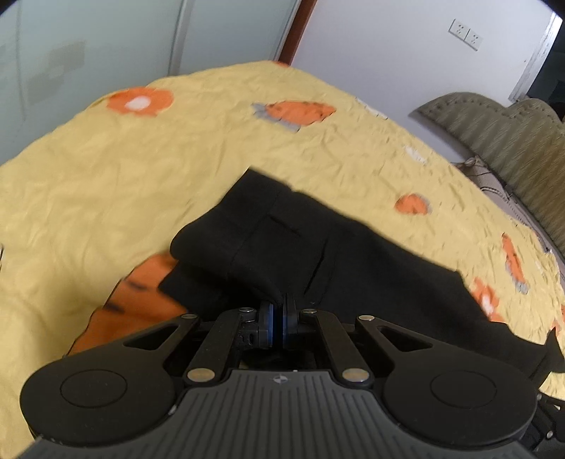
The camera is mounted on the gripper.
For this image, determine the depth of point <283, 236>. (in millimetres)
225 mm.
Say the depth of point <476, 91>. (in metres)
0.871 m.
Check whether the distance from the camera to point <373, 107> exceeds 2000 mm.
No.
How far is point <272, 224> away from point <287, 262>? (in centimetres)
4.2 cm.
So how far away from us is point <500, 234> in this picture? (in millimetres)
483 mm.
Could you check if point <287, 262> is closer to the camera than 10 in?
Yes.
